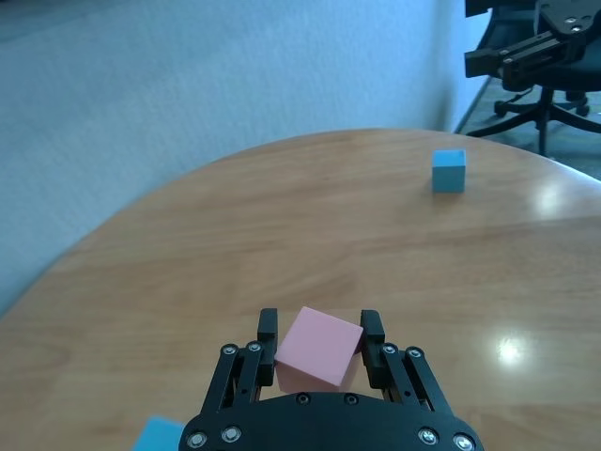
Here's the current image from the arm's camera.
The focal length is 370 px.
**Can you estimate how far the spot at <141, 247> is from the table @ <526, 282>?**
around 36.8 centimeters

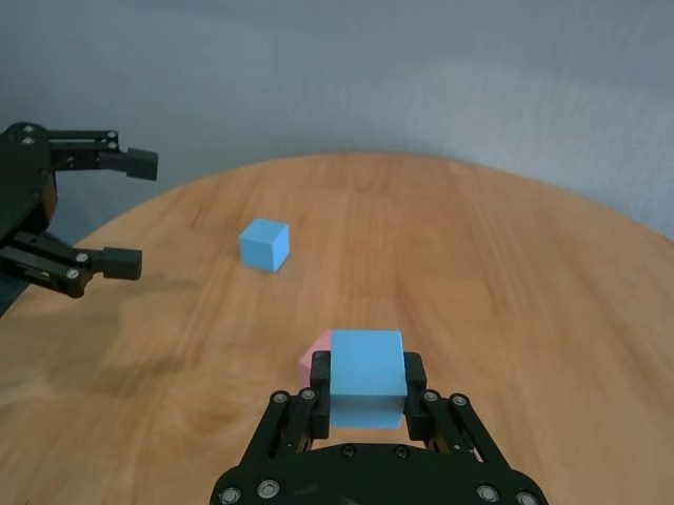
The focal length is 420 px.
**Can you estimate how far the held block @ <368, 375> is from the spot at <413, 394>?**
around 1.8 centimeters

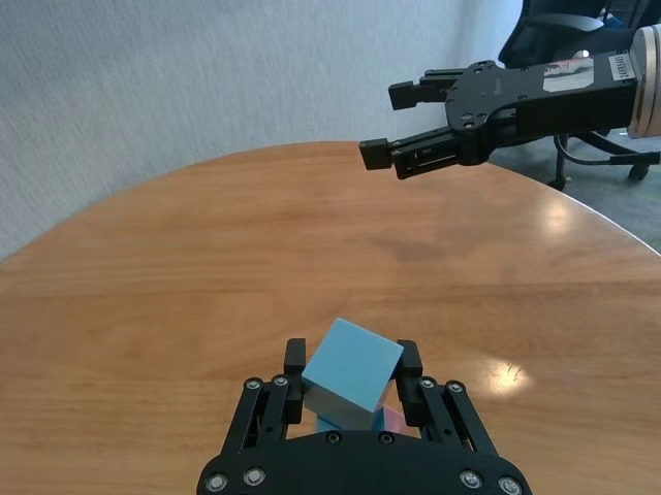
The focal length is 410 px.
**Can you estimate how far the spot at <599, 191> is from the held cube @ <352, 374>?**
around 178.4 centimeters

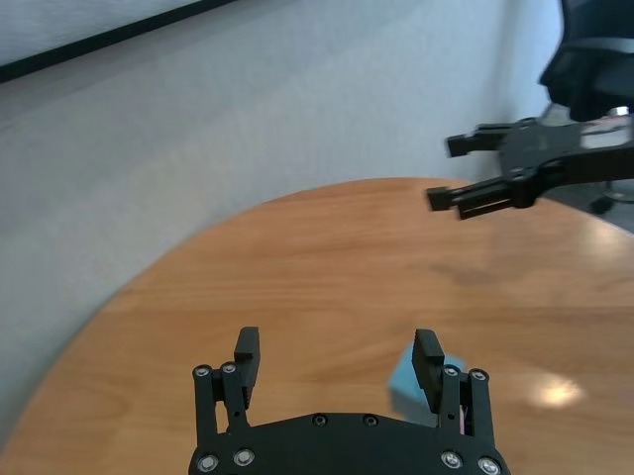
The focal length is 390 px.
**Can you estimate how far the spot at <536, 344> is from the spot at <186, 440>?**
around 27.9 centimeters

